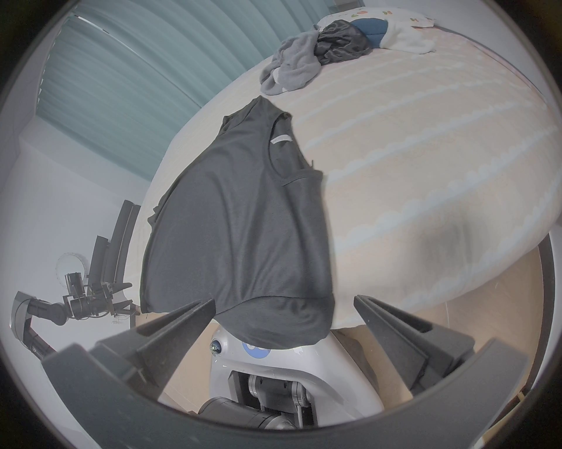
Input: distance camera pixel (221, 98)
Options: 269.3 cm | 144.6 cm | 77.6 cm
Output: 77.6 cm
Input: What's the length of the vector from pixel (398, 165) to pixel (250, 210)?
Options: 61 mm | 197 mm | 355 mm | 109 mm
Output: 197 mm
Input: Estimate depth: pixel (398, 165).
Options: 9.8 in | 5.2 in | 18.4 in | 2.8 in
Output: 5.2 in
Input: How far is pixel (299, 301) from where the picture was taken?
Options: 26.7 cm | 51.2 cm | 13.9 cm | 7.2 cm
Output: 13.9 cm
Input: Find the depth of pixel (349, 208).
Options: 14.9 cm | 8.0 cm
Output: 14.9 cm
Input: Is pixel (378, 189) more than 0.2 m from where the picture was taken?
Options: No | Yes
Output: No
